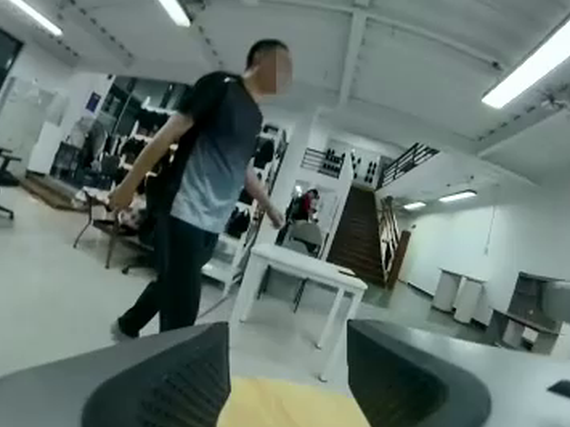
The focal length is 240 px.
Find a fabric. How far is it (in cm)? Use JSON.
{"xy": [211, 161], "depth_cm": 90.0}
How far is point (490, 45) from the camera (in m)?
1.456
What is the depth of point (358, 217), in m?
4.830
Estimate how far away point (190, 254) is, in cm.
89.7
